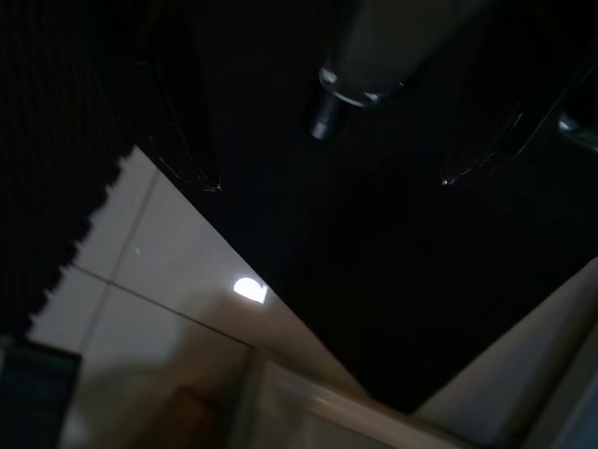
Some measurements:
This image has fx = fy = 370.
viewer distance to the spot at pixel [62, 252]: 62.5 centimetres
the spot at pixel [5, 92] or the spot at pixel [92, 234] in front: the spot at pixel [5, 92]
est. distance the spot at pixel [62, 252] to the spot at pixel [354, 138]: 53.7 centimetres
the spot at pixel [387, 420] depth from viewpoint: 62.6 centimetres
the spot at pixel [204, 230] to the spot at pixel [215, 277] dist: 8.7 centimetres
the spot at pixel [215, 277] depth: 66.3 centimetres
